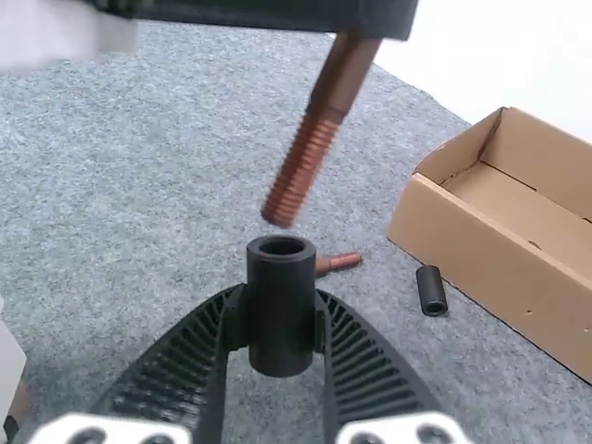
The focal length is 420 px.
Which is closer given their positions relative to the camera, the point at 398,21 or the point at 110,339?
the point at 398,21

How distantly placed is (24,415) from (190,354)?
0.586ft

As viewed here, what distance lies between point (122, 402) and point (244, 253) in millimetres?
236

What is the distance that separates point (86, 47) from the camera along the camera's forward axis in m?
0.08

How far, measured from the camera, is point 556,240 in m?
0.39

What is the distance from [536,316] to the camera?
0.28 meters

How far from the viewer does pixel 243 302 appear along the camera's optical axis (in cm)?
12.2

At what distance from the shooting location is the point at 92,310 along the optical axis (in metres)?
0.26

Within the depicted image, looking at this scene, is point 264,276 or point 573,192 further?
point 573,192

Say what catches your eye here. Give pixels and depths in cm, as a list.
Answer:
- black sleeve [279,300]: 11.6 cm

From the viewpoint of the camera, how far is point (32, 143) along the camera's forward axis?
14.07 inches

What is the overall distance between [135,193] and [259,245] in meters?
0.25

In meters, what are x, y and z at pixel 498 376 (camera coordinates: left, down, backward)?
(-0.129, 0.103, -0.280)

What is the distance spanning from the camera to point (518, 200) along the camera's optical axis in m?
0.42

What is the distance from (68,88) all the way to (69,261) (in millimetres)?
227

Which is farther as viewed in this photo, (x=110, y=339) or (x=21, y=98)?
(x=21, y=98)

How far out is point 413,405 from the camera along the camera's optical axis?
0.271ft

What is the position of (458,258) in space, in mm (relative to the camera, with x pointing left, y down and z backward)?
(-114, 27, -311)
